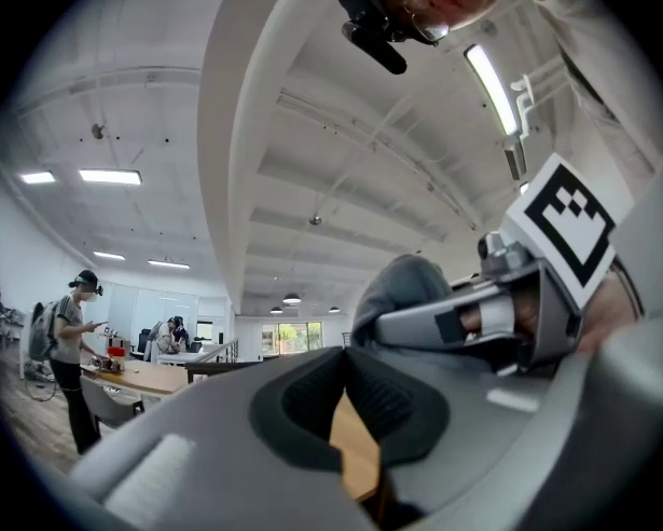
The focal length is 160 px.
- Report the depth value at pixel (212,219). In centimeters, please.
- approximately 128 cm
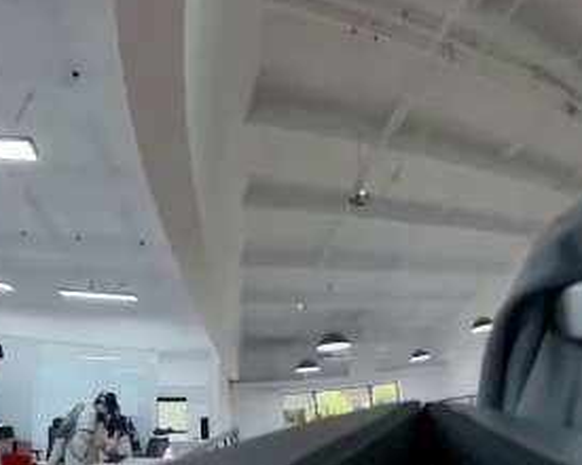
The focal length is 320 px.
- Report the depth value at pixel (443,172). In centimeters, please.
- approximately 347 cm
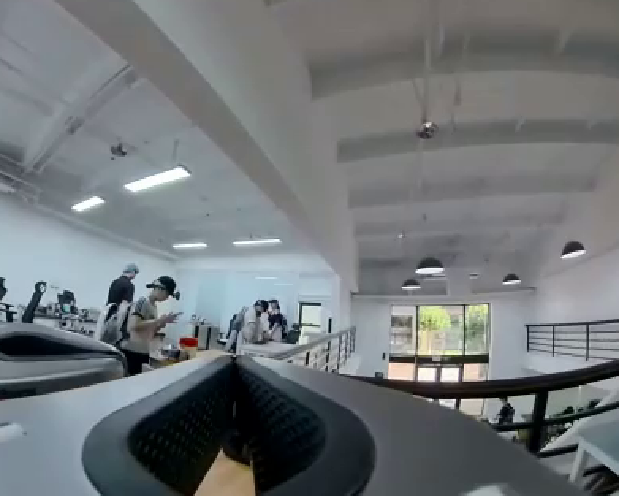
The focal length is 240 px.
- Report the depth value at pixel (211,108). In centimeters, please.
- approximately 92 cm
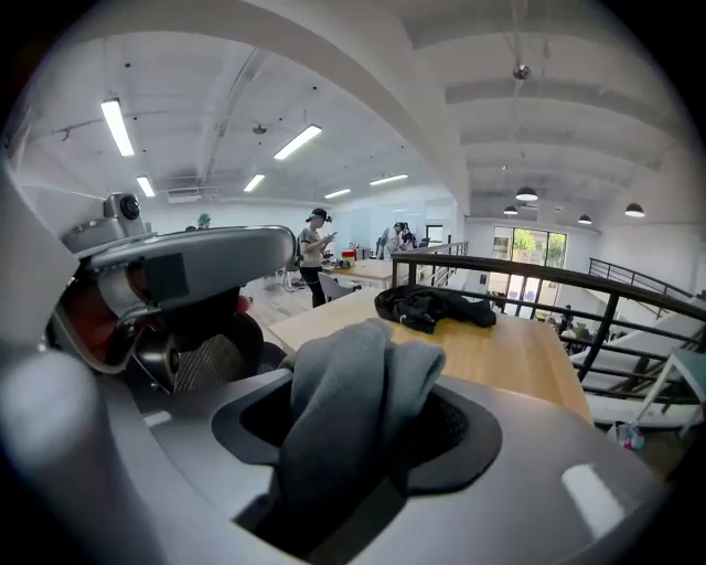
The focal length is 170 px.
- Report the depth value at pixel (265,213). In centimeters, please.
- approximately 526 cm
